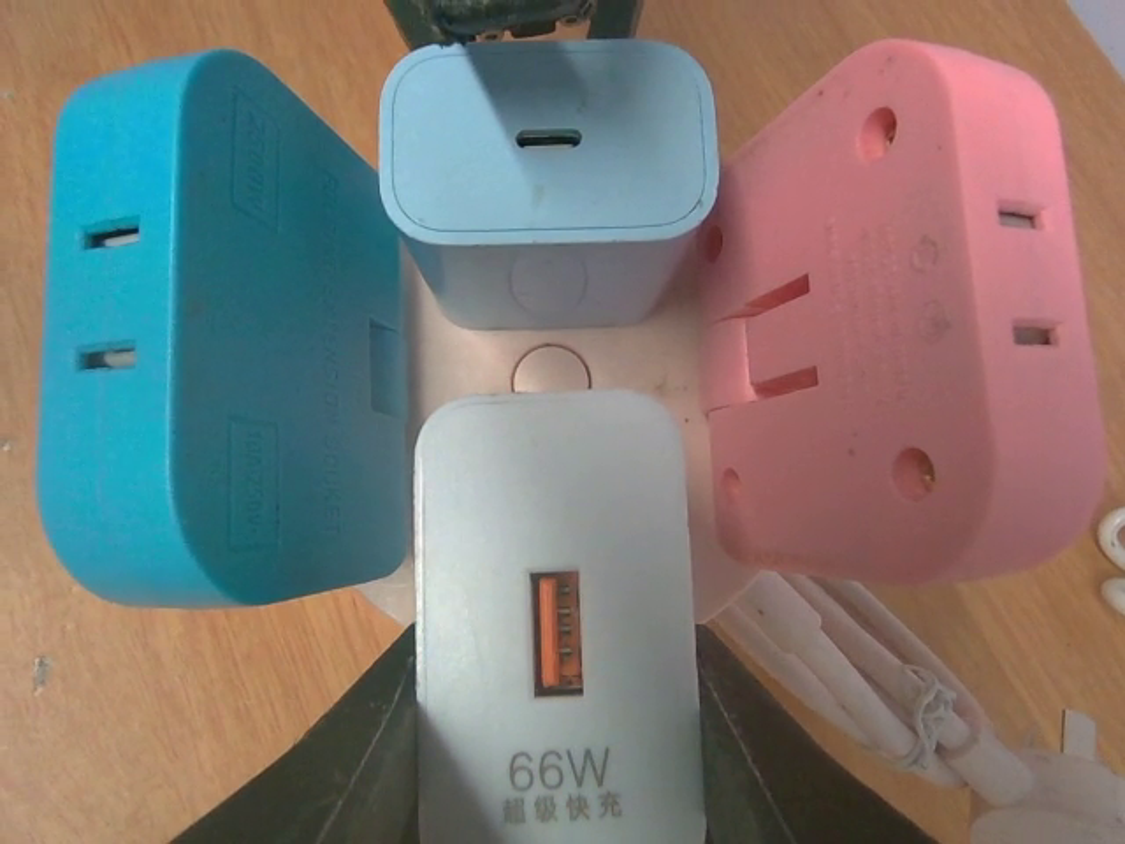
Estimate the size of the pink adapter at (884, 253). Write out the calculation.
Actual size: about 6.0 cm
Edges: (861, 49), (921, 580)
Apparent size = sqrt((921 - 861)^2 + (580 - 49)^2) = 534 px
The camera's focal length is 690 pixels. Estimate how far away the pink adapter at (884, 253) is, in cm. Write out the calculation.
Distance = focal length * actual size / apparent size = 690 * 6.0 / 534 = 7.8 cm
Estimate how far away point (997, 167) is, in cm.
6.9
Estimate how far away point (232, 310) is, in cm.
7.5
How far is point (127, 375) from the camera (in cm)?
6.7
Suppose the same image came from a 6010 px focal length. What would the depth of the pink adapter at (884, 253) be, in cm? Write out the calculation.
Distance = focal length * actual size / apparent size = 6010 * 6.0 / 534 = 67.5 cm
